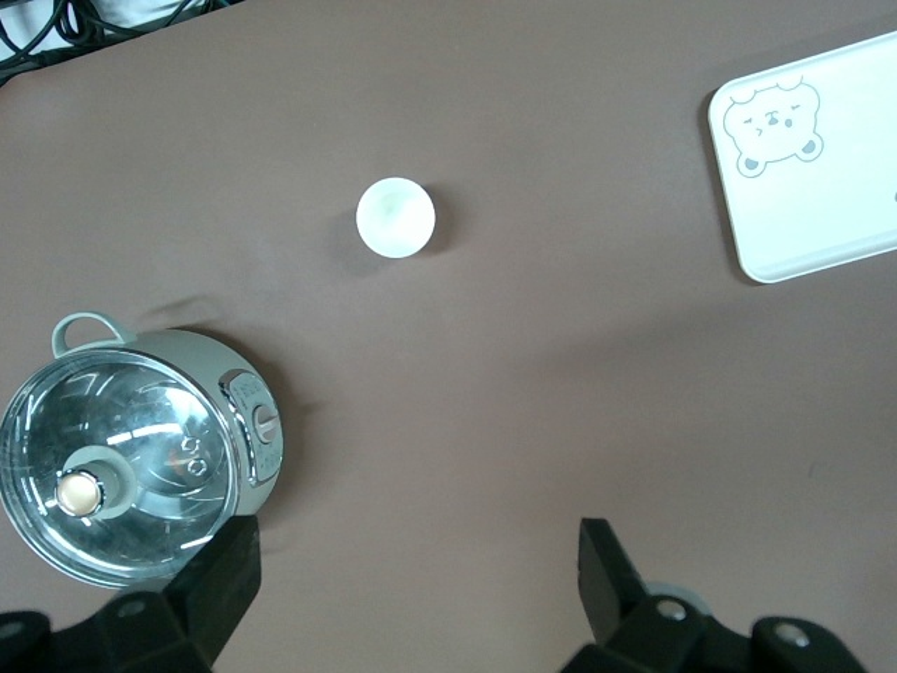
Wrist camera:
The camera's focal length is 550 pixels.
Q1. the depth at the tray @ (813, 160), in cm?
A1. approximately 58.5 cm

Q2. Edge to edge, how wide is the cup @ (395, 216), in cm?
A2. approximately 8.1 cm

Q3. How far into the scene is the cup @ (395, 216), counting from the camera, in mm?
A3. approximately 568 mm

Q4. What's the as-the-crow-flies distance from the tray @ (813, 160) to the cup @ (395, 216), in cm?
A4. approximately 45.7 cm

